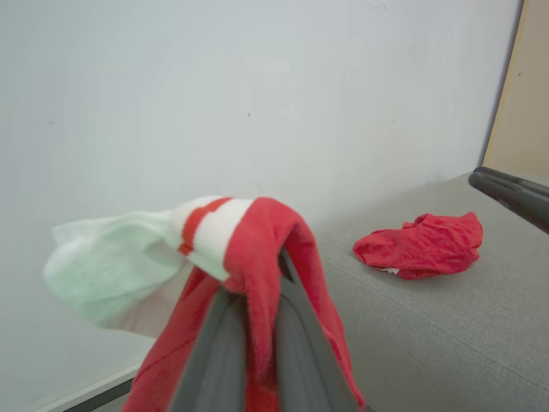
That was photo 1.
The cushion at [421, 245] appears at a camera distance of 46.8 centimetres.
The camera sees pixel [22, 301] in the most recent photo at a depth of 43.1 centimetres.
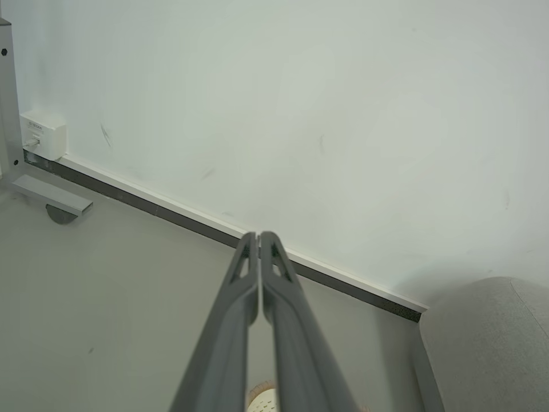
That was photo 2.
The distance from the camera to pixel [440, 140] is 58.4 centimetres.
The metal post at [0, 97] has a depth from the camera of 44.3 centimetres.
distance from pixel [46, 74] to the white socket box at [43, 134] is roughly 13.4 centimetres
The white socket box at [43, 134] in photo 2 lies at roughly 59.7 centimetres from the camera.
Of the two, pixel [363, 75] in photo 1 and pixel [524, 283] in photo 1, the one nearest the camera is pixel [524, 283] in photo 1.
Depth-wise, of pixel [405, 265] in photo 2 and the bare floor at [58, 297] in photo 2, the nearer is the bare floor at [58, 297] in photo 2.
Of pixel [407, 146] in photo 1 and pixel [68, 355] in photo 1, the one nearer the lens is pixel [68, 355] in photo 1.
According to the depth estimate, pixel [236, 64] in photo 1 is 56.9 centimetres from the camera.
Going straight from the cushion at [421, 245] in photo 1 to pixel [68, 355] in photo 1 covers 69.6 centimetres.
